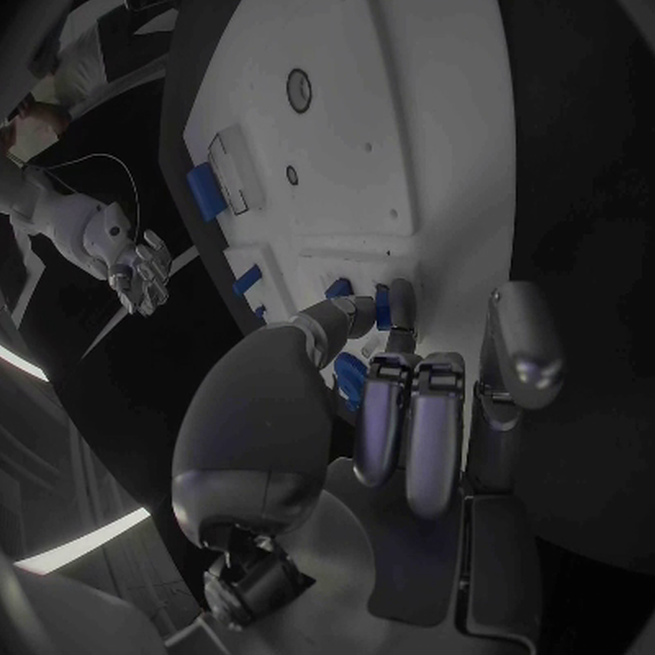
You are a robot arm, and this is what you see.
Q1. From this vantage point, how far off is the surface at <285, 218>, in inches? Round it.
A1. 8 inches

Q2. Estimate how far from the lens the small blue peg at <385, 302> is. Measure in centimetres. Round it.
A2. 14 centimetres

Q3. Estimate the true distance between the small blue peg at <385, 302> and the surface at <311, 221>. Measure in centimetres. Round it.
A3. 8 centimetres

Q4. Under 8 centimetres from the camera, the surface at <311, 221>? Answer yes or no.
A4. No

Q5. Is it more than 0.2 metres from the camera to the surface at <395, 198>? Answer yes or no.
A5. No

